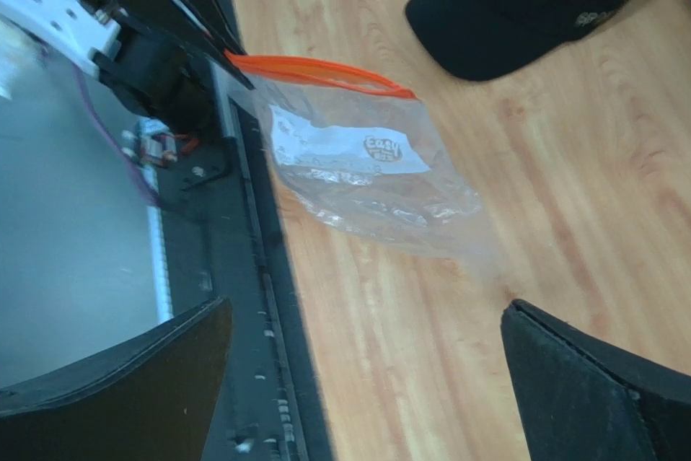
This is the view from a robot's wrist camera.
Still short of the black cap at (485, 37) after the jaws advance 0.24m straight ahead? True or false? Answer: true
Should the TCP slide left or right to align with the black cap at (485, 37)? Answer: right
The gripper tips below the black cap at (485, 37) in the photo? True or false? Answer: true
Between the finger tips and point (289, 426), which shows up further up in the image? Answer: the finger tips
